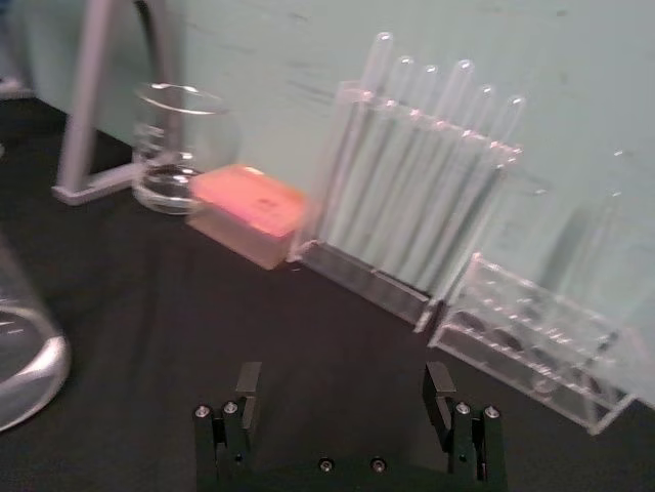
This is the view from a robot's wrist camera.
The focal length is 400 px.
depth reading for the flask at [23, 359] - 237 mm
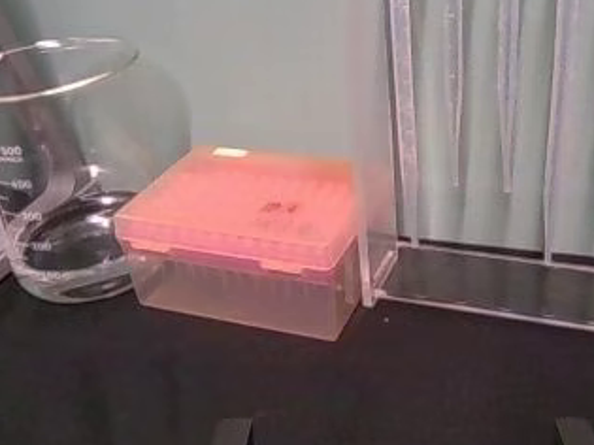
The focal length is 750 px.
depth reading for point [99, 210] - 382 mm
